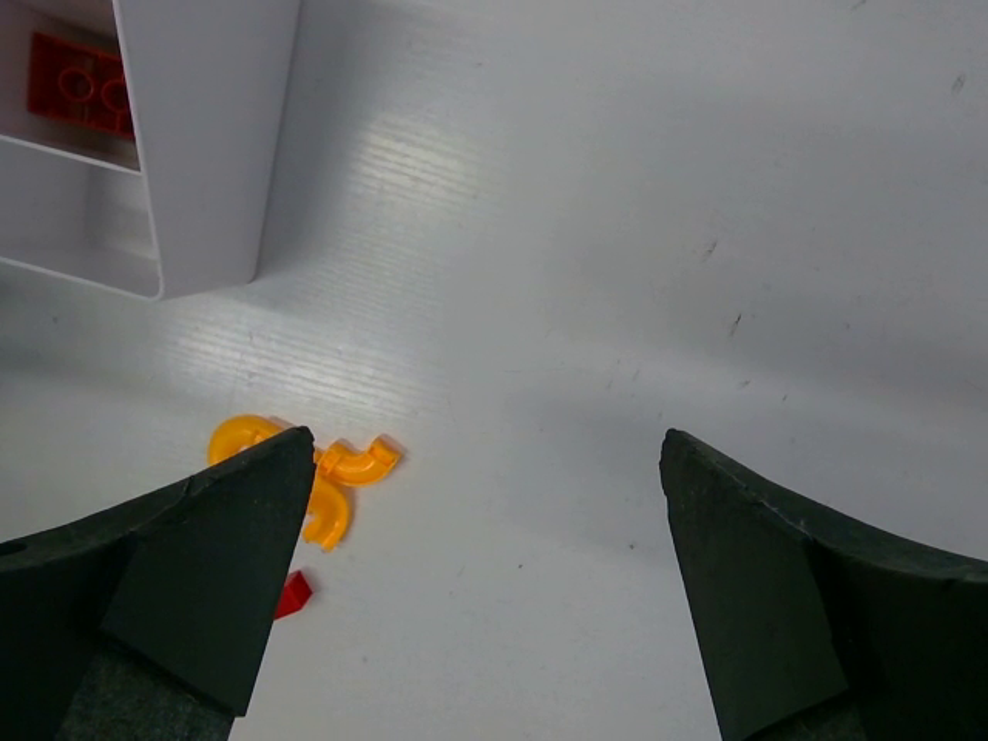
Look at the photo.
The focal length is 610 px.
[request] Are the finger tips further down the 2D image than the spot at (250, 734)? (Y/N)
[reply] N.
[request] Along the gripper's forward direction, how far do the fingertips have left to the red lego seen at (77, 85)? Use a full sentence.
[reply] Depth-wise, along the approach, the red lego seen at (77, 85) lies in front of the fingers by 174 millimetres.
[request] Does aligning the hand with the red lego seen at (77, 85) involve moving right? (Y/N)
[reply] N
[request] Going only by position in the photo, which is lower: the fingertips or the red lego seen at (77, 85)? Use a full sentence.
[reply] The fingertips are lower in the photo.
